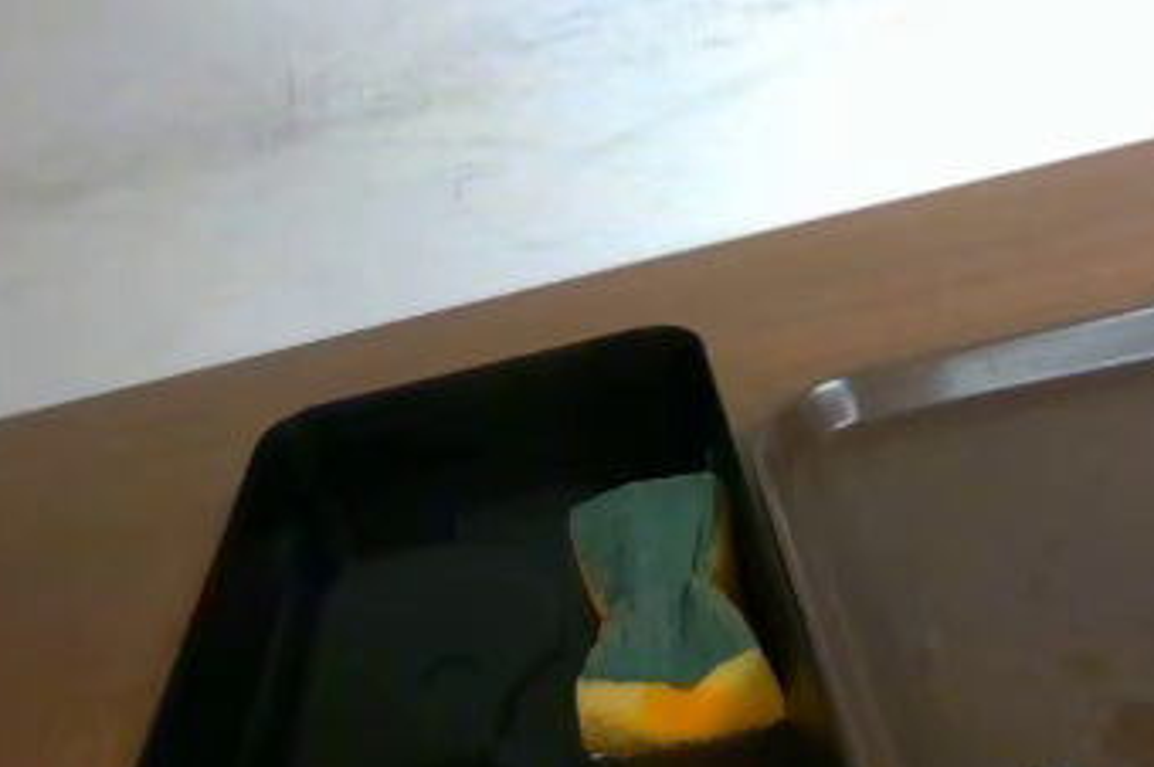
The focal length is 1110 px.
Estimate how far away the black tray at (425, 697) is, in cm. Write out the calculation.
Physical span ~ 19.0 cm
Edge pixels: (152, 734), (805, 648)
Span in the image = sqrt((805 - 152)**2 + (734 - 648)**2) = 659 px
Depth = focal length * physical span / span in the image = 1110 * 19.0 / 659 = 32.0 cm
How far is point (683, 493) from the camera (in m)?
0.357
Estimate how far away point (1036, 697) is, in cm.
29.4
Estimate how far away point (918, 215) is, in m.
0.563
